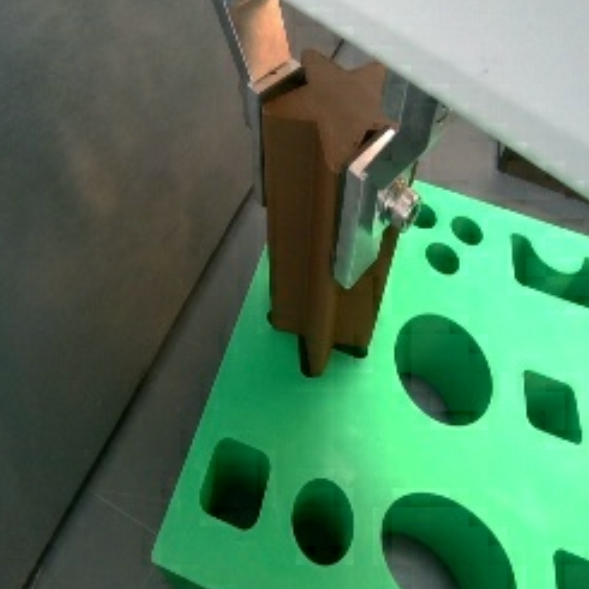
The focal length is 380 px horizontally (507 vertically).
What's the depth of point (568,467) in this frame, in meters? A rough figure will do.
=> Close to 0.18m.
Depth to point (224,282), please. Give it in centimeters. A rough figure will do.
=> That's 28cm.
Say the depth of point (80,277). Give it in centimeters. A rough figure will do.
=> It's about 21cm away.
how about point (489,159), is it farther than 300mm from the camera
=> yes
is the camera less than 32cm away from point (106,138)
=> yes
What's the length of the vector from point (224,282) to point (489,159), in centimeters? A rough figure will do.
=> That's roughly 30cm.
